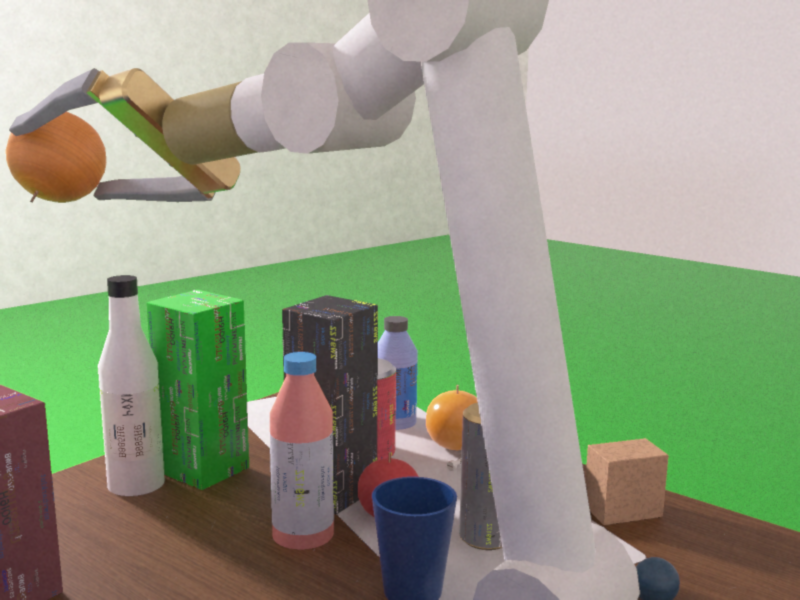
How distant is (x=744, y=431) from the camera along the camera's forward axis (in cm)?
286.3

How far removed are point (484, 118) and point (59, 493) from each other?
0.72 metres

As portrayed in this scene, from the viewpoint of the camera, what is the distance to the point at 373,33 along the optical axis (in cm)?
47.8

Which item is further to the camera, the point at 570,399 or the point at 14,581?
the point at 14,581

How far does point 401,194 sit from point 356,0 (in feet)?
3.98

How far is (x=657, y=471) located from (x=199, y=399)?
18.81 inches

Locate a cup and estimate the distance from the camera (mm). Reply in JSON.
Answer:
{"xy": [413, 535], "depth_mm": 741}

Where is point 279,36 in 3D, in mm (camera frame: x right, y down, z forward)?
(-654, -1430, 4891)

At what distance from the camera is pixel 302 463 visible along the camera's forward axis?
0.84 meters

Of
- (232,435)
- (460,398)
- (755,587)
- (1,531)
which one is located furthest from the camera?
(460,398)

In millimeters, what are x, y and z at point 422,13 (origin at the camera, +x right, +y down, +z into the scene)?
(11, -138, 433)

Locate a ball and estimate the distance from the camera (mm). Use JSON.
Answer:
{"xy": [657, 579], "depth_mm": 758}

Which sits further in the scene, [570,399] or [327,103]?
[327,103]

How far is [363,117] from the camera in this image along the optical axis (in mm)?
524

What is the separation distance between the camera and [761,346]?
3.73 meters

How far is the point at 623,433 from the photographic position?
111.69 inches

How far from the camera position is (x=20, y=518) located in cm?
73.9

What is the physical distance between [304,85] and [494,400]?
21.1cm

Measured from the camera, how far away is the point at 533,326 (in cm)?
45.3
